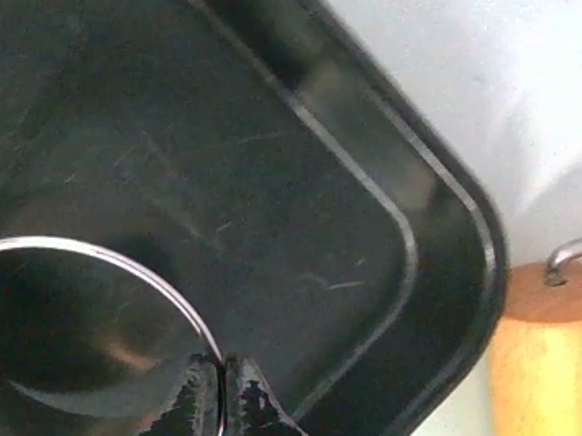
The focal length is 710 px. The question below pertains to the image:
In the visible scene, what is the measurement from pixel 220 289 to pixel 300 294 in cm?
2.3

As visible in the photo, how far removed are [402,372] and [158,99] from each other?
105 mm

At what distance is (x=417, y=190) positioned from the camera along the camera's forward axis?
0.191 m

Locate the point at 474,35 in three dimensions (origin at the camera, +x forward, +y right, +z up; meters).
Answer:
(0.197, 0.048, 0.048)

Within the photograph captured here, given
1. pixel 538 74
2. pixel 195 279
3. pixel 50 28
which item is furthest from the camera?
pixel 538 74

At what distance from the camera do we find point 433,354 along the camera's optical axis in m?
0.205

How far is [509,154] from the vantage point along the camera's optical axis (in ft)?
0.688

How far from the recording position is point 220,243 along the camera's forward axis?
187 mm

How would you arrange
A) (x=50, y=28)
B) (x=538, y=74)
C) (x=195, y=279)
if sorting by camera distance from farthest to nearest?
1. (x=538, y=74)
2. (x=195, y=279)
3. (x=50, y=28)

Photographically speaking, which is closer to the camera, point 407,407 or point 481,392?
point 407,407

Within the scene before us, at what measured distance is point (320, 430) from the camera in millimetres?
205

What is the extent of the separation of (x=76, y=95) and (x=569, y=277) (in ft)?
0.460

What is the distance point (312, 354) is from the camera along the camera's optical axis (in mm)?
204

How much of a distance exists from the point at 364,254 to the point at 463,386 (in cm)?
5.8

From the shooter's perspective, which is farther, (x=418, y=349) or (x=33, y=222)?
(x=418, y=349)

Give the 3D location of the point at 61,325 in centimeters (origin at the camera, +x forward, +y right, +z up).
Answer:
(16.6, -5.6, -2.6)

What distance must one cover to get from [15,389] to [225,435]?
0.267 feet

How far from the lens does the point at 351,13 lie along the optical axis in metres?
0.184

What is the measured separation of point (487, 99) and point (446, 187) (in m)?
0.034

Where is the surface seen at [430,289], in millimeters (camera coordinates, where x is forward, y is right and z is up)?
(202, 39, -21)

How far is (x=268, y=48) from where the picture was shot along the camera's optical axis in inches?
6.92

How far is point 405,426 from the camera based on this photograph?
202 mm

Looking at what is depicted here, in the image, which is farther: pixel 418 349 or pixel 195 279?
pixel 418 349
